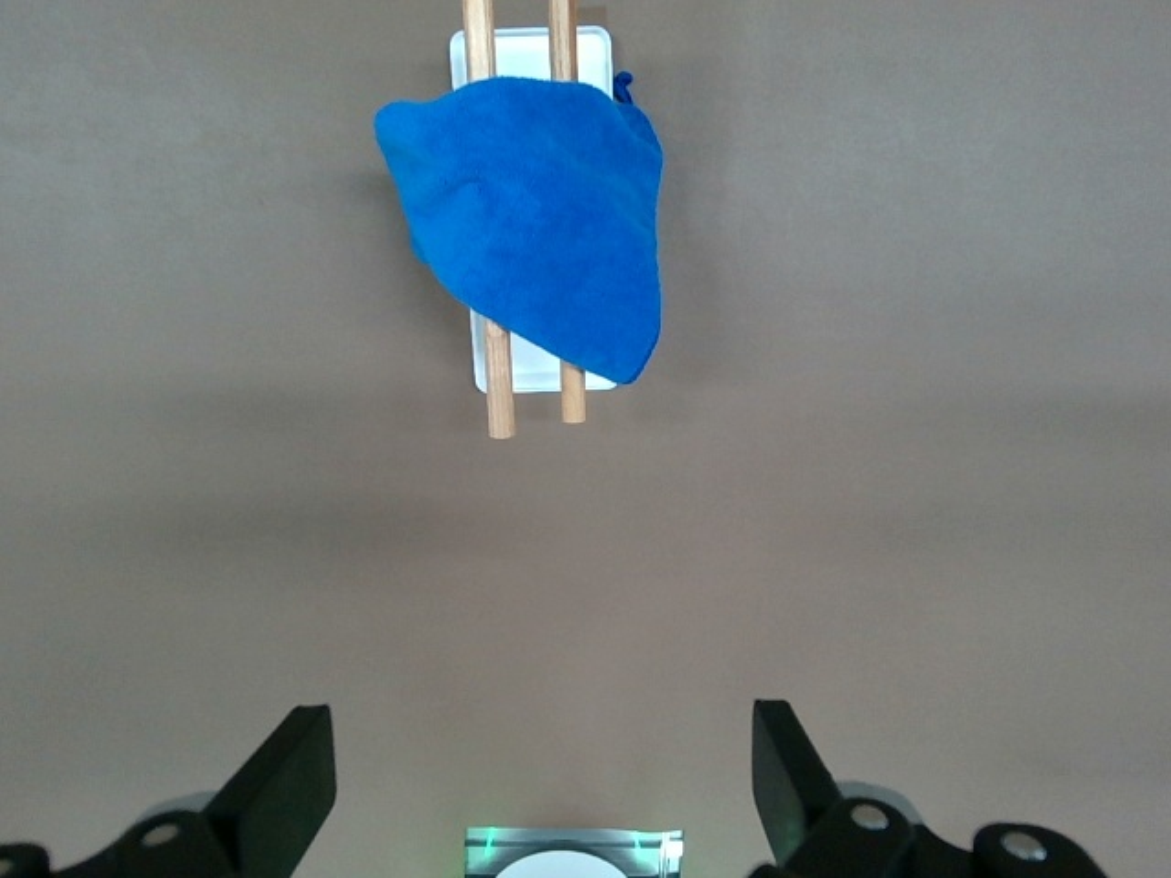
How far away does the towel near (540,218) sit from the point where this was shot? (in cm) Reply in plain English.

From the lens, the towel near (540,218) is about 36.2 centimeters away.

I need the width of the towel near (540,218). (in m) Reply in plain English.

The real width of the towel near (540,218) is roughly 0.139 meters.

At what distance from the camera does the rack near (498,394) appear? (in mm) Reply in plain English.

Along the camera's viewing axis, the rack near (498,394) is 398 millimeters out.

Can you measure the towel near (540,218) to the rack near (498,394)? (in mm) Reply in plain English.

Between the towel near (540,218) and the rack near (498,394), the distance is 98 millimeters.

